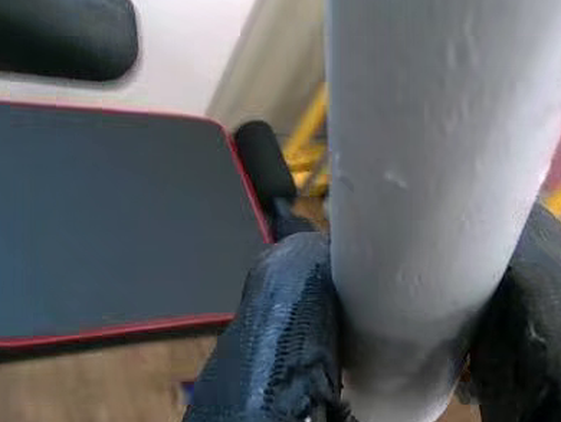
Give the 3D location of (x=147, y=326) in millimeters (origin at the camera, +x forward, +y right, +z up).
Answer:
(532, -117, -102)

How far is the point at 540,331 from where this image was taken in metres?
0.063

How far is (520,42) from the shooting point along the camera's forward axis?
0.054 metres

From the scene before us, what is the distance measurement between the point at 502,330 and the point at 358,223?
0.080 feet

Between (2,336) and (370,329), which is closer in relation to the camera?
(370,329)

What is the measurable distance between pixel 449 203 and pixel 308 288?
0.023 m

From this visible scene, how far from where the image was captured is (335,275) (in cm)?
7.4

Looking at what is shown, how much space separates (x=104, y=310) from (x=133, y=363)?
0.505 meters

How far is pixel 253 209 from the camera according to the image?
2.292ft

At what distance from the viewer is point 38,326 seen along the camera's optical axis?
49.2cm

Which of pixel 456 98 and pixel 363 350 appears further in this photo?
pixel 363 350

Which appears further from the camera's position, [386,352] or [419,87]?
[386,352]

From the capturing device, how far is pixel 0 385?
0.913 meters

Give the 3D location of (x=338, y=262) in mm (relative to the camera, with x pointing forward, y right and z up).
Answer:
(71, 7, -6)

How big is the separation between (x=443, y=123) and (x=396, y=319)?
0.027m

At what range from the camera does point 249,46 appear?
3.390 ft

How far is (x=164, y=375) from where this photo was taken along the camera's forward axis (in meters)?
1.004

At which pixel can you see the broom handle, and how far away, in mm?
[449,113], 56 mm
